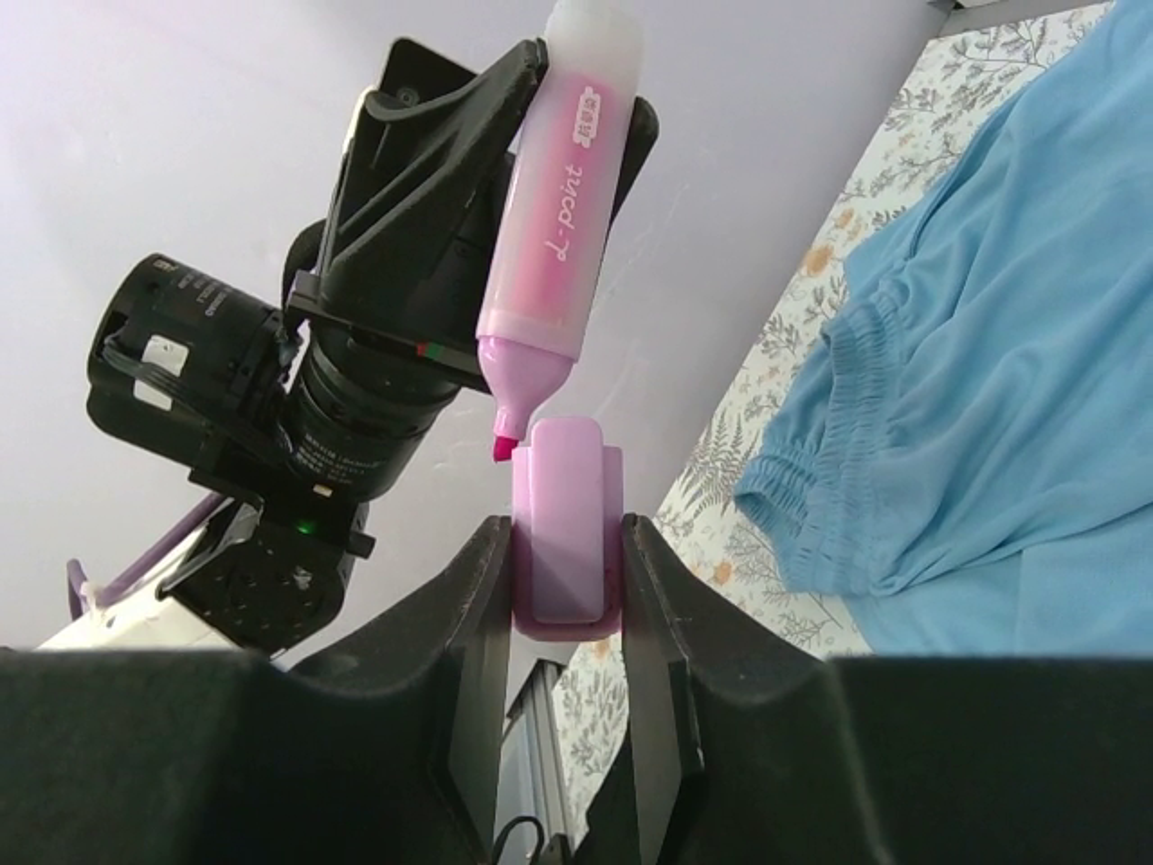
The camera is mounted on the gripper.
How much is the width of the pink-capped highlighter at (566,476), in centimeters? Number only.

2.1

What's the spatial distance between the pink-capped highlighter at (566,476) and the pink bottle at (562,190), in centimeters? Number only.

6.1

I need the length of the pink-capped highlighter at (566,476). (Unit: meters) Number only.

0.043

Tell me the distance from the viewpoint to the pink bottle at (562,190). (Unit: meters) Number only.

0.149

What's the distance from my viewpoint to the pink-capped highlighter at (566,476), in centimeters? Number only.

13.9

